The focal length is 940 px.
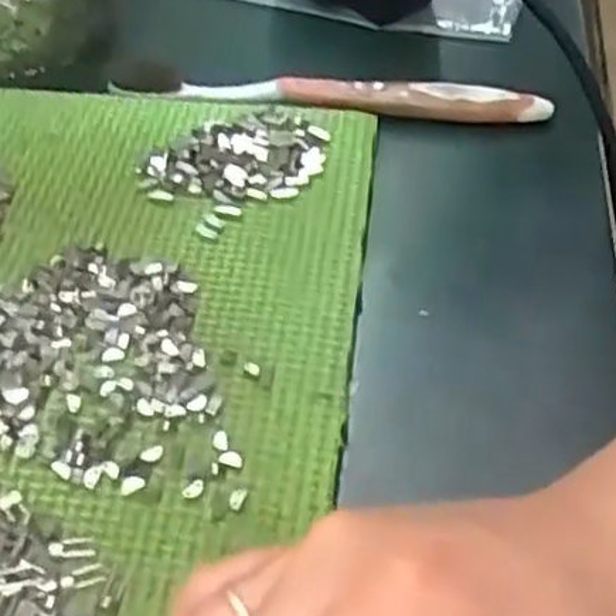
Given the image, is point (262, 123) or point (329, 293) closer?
point (329, 293)

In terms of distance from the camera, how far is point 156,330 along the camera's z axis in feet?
1.006

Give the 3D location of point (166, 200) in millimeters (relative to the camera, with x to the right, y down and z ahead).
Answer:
(-52, -40, 349)

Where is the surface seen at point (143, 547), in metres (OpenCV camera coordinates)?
(-0.045, 0.065, 0.262)

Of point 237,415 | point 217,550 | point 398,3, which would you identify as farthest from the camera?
point 398,3

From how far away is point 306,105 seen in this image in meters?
0.390

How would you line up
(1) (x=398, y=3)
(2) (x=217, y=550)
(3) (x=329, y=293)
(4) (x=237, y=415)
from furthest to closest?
(1) (x=398, y=3), (3) (x=329, y=293), (4) (x=237, y=415), (2) (x=217, y=550)

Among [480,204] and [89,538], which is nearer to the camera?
[89,538]

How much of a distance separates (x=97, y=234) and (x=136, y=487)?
0.349 ft

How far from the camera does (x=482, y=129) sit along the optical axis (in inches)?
15.23

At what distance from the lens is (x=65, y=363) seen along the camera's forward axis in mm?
299

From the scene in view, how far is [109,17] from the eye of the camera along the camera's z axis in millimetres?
425

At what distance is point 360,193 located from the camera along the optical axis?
0.353 meters

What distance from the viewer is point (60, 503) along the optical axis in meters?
0.272

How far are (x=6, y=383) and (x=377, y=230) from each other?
143 millimetres

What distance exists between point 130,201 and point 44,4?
10.1 cm

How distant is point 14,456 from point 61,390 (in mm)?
25

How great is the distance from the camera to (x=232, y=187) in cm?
35.0

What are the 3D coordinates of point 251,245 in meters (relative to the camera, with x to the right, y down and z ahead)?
(-0.020, -0.022, 0.335)

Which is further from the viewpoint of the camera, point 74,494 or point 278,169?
point 278,169

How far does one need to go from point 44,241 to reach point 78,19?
0.117 meters

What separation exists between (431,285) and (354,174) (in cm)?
5.5

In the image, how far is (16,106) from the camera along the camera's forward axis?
391 mm
